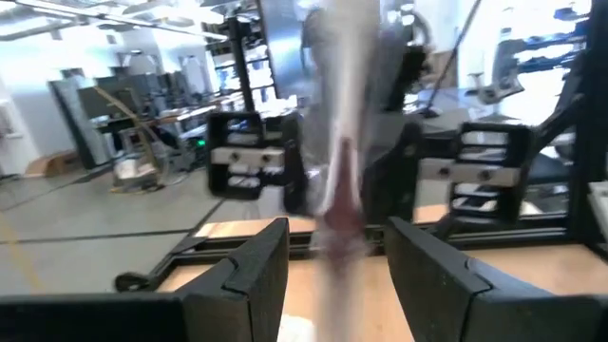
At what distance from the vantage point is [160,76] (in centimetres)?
511.6

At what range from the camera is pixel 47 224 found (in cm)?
341.7

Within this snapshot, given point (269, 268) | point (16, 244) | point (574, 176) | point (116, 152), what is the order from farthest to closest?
point (116, 152)
point (16, 244)
point (574, 176)
point (269, 268)

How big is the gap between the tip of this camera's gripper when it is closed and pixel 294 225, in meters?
0.592

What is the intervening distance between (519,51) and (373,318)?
4.759 m

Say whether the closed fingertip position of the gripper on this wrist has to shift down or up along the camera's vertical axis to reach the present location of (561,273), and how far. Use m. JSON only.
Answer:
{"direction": "down", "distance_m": 0.120}

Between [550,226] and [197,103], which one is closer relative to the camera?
[550,226]

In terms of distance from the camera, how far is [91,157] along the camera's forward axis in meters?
5.415

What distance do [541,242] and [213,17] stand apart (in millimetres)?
5993

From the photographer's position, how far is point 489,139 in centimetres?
17.3

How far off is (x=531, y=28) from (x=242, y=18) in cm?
444.2

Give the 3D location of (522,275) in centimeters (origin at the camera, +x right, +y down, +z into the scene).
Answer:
(30.9, 14.5, 43.7)

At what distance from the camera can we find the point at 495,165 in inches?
6.61

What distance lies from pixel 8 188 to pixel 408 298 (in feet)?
23.511

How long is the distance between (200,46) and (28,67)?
2.869 metres

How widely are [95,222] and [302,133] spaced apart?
386.9 centimetres

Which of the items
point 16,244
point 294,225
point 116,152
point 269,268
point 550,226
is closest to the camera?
point 269,268

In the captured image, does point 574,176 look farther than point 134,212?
No

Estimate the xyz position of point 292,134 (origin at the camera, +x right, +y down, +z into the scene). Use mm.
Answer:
(-8, -22, 171)

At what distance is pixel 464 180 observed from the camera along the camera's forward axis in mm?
172

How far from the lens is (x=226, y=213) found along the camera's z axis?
2.995 meters

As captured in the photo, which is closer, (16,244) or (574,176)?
(574,176)

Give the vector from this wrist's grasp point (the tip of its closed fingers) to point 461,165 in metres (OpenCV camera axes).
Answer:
(0.075, -0.024, 0.059)

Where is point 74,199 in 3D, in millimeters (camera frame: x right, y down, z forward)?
(-3222, 346, 4231)

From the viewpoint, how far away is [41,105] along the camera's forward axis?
5329 mm

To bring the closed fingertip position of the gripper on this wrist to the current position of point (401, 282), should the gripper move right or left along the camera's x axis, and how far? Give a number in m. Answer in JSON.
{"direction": "right", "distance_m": 0.018}

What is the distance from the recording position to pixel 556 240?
48.5 cm
